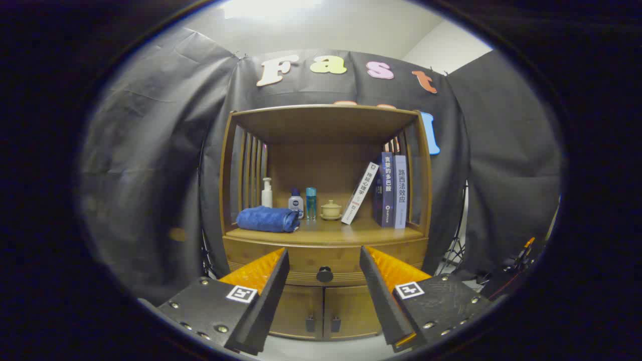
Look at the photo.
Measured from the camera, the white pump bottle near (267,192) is 617 mm away.
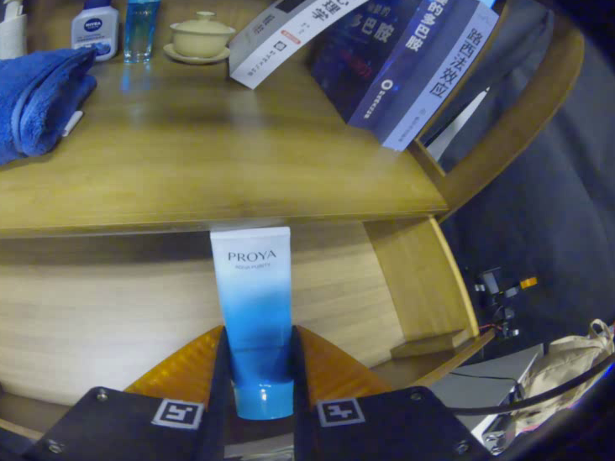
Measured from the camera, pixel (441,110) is 258 mm away.
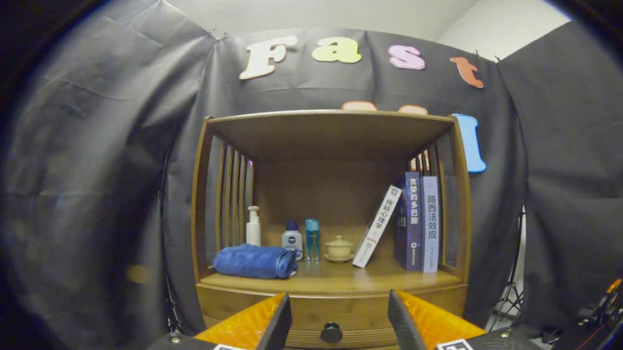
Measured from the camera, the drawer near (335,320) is 308 mm away.
